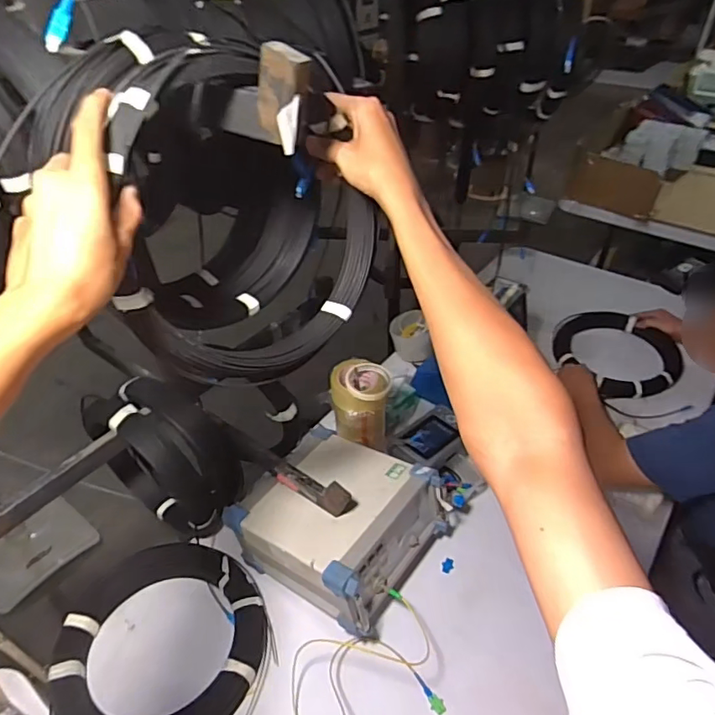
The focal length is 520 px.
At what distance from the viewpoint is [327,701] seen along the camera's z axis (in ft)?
2.483

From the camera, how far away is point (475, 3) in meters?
1.110

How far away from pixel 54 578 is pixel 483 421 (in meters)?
1.930

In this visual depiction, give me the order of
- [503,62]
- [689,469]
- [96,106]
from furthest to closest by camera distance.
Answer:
[503,62] > [689,469] > [96,106]

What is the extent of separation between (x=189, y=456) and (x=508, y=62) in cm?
104.9

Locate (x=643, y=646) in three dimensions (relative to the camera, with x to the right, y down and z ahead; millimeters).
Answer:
(142, 144, 244)

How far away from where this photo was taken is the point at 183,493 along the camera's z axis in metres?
0.962

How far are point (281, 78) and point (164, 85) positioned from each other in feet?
0.296

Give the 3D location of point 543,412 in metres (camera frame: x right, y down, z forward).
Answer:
(0.124, 0.038, 0.342)

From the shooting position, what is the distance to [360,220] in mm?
576

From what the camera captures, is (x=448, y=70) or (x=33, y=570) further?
(x=33, y=570)

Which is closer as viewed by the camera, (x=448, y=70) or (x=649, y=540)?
(x=649, y=540)

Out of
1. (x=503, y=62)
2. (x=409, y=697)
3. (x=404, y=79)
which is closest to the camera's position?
(x=409, y=697)

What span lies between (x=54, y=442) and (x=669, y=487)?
2592 millimetres

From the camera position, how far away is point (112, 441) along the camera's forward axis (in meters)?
0.871

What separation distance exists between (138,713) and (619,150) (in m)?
2.562

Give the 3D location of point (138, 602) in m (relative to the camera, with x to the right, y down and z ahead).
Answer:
(-0.407, 0.460, 0.930)

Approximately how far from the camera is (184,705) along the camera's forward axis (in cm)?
74.9

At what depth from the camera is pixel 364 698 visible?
76.7 cm

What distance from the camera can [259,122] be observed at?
47.0 cm

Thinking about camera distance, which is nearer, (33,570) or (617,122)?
(33,570)

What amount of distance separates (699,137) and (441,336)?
2486 mm

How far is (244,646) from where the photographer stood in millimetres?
816
